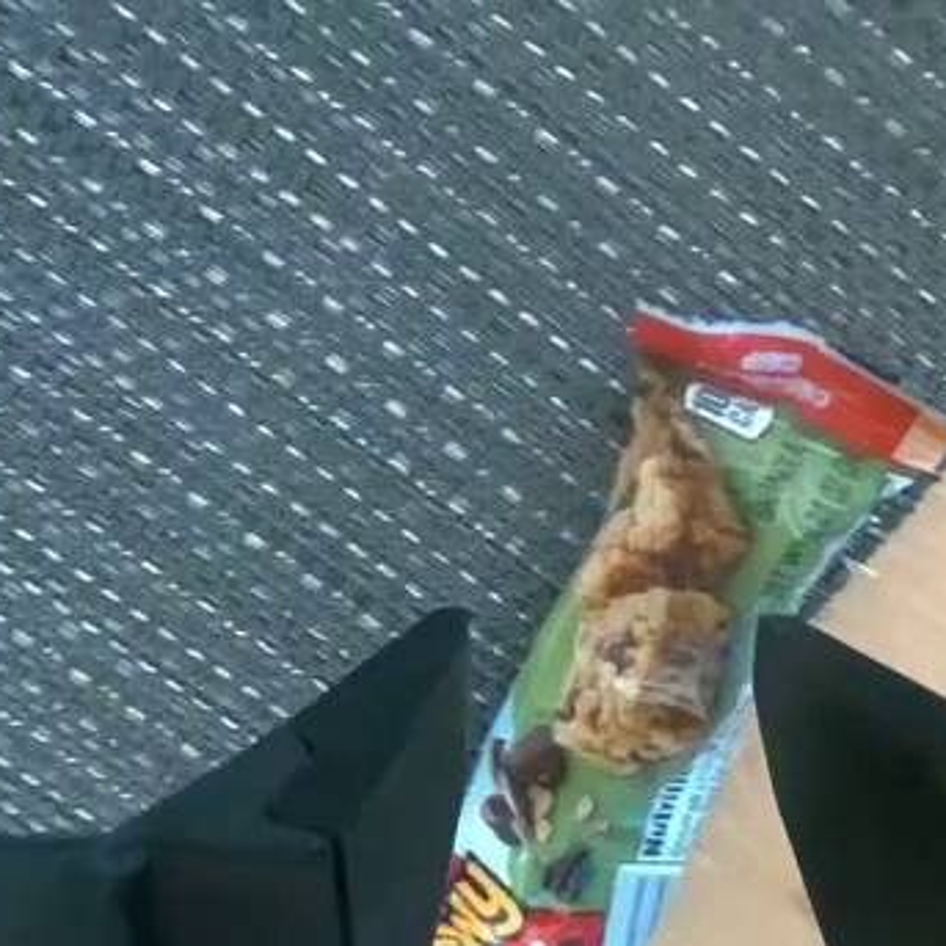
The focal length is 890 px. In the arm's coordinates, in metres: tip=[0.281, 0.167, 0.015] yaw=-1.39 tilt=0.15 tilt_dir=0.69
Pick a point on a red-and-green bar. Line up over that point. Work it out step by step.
Red-and-green bar: pixel (682, 597)
Spot straight below the gripper: (620, 614)
Offset right in the picture ~ 0.009 m
Offset up in the picture ~ 0.002 m
Picture right, in the arm's axes = (cos(yaw), sin(yaw)) = (cos(-1.39), sin(-1.39)) = (0.180, -0.984)
Picture up, in the arm's axes = (-sin(yaw), cos(yaw)) = (0.984, 0.180)
Move = offset right * picture right + offset up * picture up = 0.009 * (0.180, -0.984) + 0.002 * (0.984, 0.180) = (0.004, -0.008) m
Goal = tip + move = (0.281, 0.167) + (0.004, -0.008) = (0.285, 0.159) m
Length of the move = sqrt(0.004**2 + (-0.008)**2) = 0.009 m
Lined up before the move (within 0.02 m)? 0.009 < 0.02, so yes
